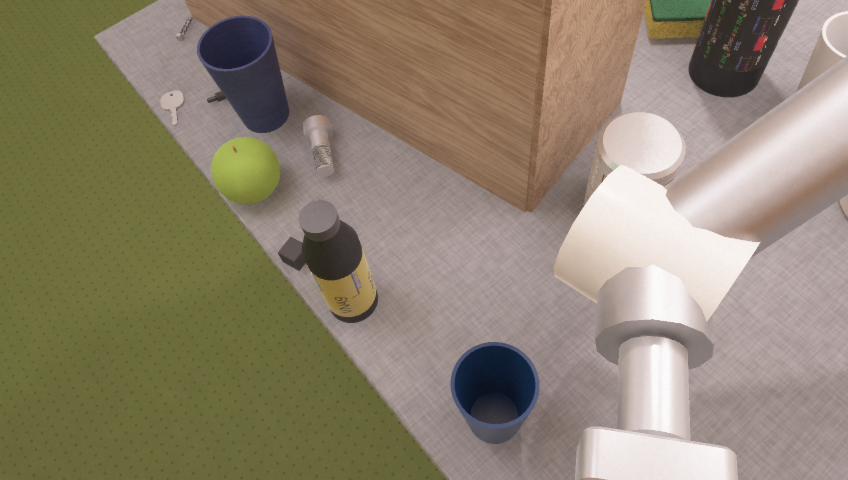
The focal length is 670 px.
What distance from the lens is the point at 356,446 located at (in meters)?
1.508

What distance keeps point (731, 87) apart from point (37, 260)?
1784 millimetres

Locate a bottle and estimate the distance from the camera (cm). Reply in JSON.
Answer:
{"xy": [337, 263], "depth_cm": 54.2}

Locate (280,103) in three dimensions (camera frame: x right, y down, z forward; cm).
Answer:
(-15.8, -15.0, 74.1)

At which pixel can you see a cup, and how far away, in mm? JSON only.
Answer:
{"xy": [252, 80], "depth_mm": 683}

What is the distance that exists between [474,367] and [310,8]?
38.0 centimetres

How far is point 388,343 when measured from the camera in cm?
62.6

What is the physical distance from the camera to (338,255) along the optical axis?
1.765 feet

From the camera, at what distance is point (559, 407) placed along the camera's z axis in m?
0.583

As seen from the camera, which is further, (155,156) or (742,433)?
(155,156)

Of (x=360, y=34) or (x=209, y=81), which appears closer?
(x=360, y=34)

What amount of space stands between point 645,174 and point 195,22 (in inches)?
24.03

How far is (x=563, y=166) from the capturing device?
688mm

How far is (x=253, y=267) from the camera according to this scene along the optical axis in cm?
176.0

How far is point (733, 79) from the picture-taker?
70.9cm

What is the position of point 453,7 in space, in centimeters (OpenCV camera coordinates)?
(2.3, -17.8, 51.6)

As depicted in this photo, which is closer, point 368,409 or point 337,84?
point 337,84

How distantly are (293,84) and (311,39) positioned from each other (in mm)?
104

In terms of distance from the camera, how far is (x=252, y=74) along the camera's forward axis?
676 mm
